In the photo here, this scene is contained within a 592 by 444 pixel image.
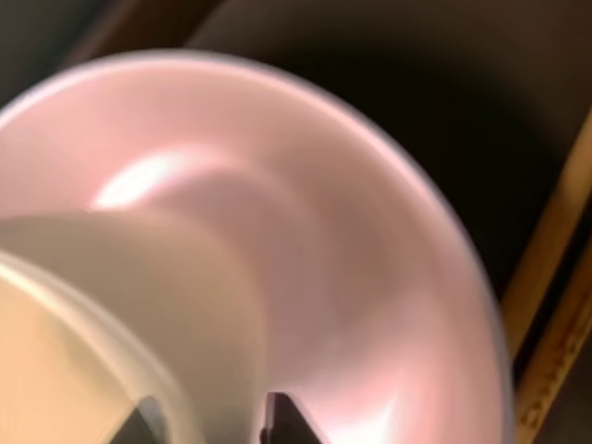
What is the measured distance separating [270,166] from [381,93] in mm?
44

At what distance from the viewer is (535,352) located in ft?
0.47

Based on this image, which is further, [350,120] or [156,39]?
[156,39]

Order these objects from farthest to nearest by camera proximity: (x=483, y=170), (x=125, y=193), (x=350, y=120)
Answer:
(x=483, y=170) > (x=125, y=193) > (x=350, y=120)

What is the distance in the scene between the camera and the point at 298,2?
14.8 cm

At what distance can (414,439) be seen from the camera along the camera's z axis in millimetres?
113

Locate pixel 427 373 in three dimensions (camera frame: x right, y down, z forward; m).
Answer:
(0.022, 0.026, 0.110)

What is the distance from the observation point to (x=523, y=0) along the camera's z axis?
0.14m

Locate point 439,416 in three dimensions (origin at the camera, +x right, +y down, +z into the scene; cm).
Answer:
(2.4, 3.3, 11.0)

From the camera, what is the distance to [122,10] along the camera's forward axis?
0.15 meters

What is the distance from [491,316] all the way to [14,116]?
0.09m

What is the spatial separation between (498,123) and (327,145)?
0.175 ft

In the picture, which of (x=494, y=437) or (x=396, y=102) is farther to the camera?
(x=396, y=102)

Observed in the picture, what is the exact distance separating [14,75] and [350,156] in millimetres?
90

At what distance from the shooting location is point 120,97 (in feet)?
0.36

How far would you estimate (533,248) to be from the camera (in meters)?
0.14

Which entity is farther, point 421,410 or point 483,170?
point 483,170

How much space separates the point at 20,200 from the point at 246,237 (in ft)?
0.15

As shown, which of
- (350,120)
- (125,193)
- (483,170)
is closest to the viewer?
(350,120)

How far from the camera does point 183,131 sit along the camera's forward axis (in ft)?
0.38

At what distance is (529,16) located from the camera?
0.14 meters

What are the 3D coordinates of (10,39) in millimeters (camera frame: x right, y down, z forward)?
(-64, -41, 133)

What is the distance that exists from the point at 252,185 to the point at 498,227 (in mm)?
59
